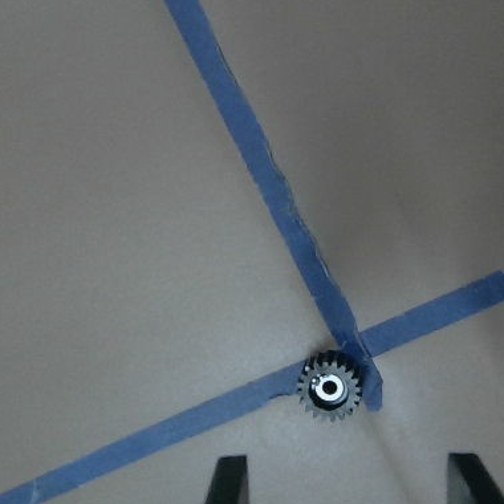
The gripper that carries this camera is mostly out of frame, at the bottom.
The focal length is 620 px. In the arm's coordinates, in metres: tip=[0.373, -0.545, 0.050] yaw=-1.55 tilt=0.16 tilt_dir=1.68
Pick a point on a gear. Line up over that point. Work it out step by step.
Gear: at (329, 389)
Going straight down, the gripper lands at: (360, 411)
Gap right in the image ~ -0.010 m
Gap up in the image ~ 0.010 m
Image right, in the arm's axes = (cos(yaw), sin(yaw)) = (cos(-1.55), sin(-1.55)) = (0.021, -1.000)
Image up, in the arm's axes = (-sin(yaw), cos(yaw)) = (1.000, 0.021)
Move = gap right * image right + gap up * image up = -0.010 * (0.021, -1.000) + 0.010 * (1.000, 0.021) = (0.010, 0.010) m
Target = tip + move = (0.373, -0.545) + (0.010, 0.010) = (0.383, -0.535) m
Length of the move = sqrt(0.010**2 + 0.010**2) = 0.014 m
Lined up to begin with (within 0.02 m)? 0.014 < 0.02, so yes
